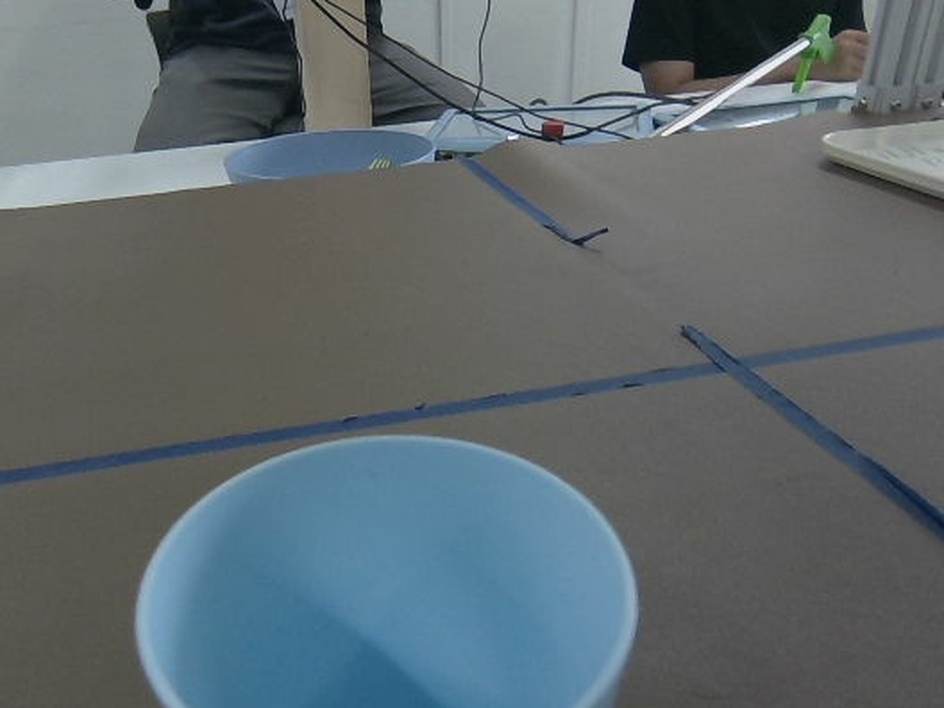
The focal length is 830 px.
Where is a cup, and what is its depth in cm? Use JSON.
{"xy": [385, 623], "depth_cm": 16.7}
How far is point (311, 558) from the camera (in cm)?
16.0
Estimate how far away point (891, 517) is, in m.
0.26
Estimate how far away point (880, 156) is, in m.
0.61
